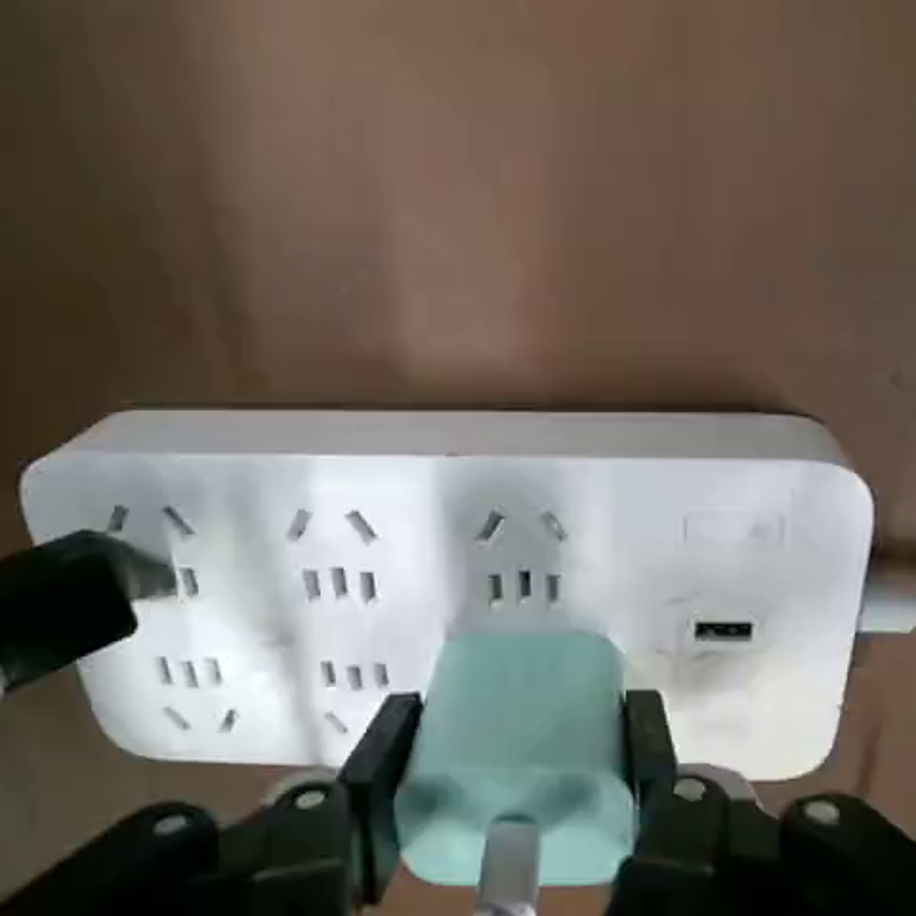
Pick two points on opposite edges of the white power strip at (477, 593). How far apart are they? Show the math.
Physical size ~ 15.0 cm
Opposite edges: (177, 591), (860, 597)
Size in pixels = sqrt((860 - 177)**2 + (597 - 591)**2) = 683 px
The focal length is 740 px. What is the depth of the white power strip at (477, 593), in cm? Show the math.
Depth = focal length * physical size / size in pixels = 740 * 15.0 / 683 = 16.3 cm
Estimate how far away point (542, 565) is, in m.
0.157
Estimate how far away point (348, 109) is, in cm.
14.8
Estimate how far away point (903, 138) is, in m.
0.147
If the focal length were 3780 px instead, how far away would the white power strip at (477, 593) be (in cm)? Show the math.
Depth = focal length * physical size / size in pixels = 3780 * 15.0 / 683 = 83.0 cm
